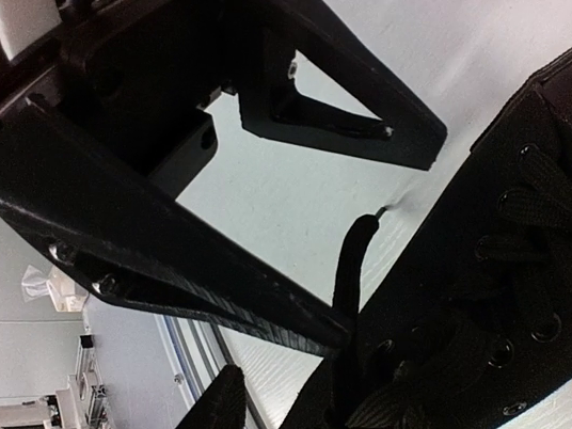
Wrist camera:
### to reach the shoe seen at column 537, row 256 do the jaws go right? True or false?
true

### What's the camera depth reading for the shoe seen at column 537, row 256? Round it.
0.09 m

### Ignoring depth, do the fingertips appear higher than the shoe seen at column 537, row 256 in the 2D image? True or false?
false

